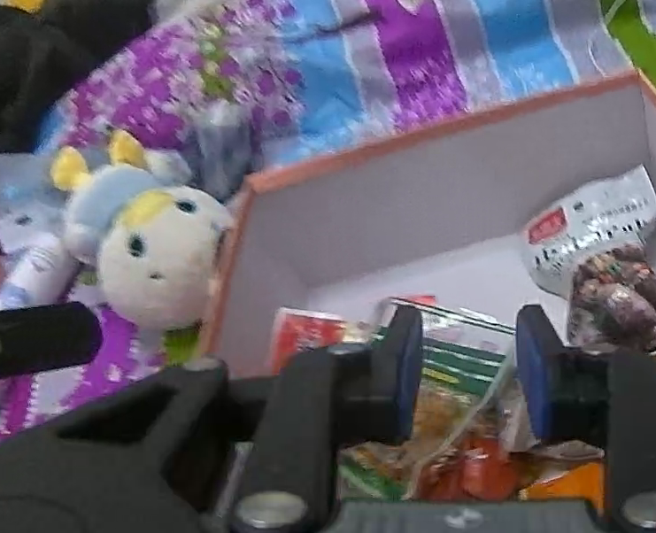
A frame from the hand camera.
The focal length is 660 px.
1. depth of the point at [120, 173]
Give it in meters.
about 0.62m
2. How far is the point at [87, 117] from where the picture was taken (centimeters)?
about 79cm
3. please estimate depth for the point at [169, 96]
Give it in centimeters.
about 74cm
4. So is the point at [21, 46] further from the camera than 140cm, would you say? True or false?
false
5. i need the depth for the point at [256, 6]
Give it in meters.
about 0.79m
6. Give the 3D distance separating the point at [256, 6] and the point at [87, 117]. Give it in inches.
about 10in
